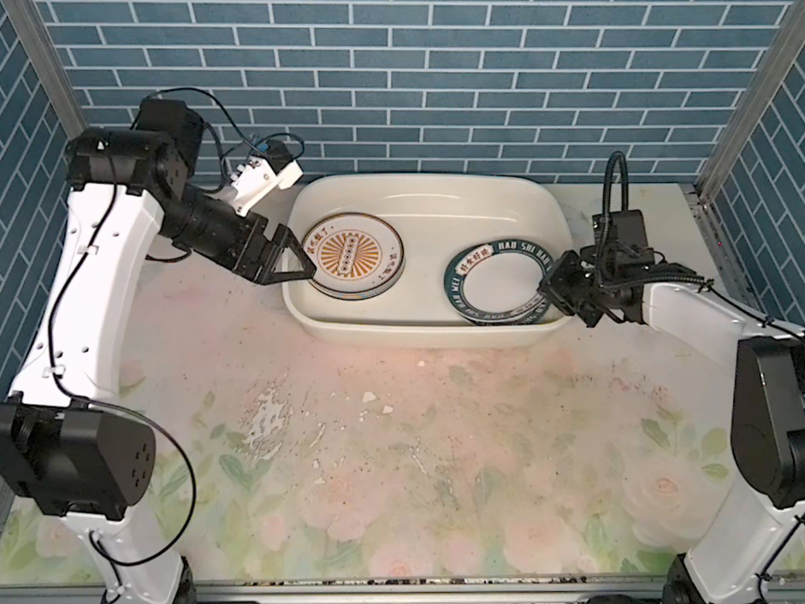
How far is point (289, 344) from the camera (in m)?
1.02
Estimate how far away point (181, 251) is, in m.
0.65
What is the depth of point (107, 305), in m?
0.48
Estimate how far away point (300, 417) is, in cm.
93.6
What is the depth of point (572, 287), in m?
0.87
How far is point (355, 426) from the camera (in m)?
0.93
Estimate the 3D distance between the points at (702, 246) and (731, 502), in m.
0.68
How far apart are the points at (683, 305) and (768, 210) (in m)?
0.59
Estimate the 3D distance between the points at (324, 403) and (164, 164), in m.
0.52
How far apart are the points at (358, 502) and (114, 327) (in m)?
0.50
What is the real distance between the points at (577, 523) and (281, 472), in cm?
40.8
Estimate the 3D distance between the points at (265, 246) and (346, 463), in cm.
39.7
